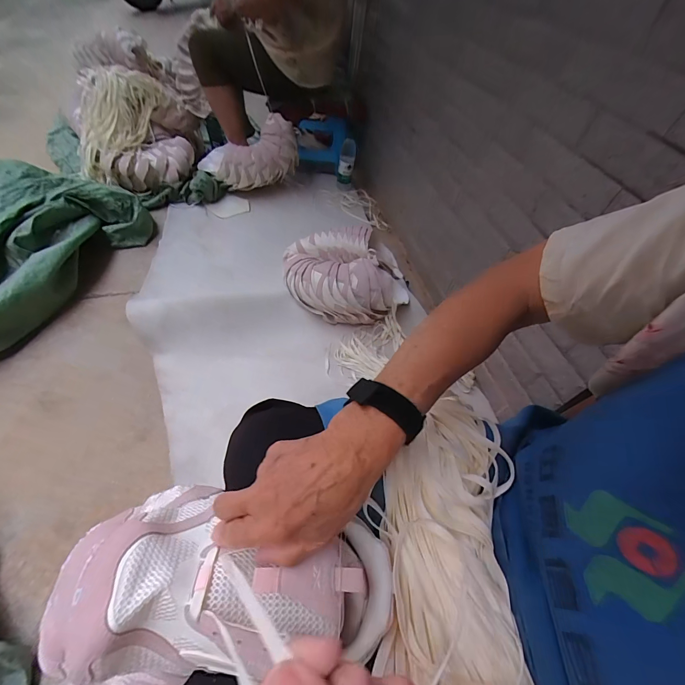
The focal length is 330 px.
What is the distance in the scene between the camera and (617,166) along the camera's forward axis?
485 millimetres

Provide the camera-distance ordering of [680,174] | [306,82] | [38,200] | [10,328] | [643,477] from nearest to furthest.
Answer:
[643,477], [680,174], [10,328], [38,200], [306,82]

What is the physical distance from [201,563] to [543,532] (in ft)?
0.853

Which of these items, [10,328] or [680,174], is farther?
[10,328]

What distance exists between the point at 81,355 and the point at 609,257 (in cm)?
109.8

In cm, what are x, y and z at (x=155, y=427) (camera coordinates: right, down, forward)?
(-43.9, 20.1, 77.6)

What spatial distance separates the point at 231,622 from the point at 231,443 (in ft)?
0.523

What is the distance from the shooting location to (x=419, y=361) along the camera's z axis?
271 millimetres

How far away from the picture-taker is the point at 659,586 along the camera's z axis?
0.181 m

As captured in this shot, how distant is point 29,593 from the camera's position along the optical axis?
0.581 m

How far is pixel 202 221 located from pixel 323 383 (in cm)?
90.6

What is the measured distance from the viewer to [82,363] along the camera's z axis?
0.866m

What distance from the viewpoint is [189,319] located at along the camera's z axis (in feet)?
3.051

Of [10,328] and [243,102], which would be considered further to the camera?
[243,102]

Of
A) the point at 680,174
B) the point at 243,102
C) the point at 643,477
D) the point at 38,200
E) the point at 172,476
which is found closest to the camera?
the point at 643,477

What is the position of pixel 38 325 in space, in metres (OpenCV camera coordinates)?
(-0.820, -0.046, 0.891)

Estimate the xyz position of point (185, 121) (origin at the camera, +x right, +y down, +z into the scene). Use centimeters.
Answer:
(-71.6, -100.6, 150.5)

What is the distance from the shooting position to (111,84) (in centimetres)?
123.9

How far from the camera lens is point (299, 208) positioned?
57.61 inches

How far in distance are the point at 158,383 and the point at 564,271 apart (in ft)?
2.933

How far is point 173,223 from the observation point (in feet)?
4.171

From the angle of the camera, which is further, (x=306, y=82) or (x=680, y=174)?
(x=306, y=82)

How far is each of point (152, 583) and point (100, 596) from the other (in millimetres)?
38
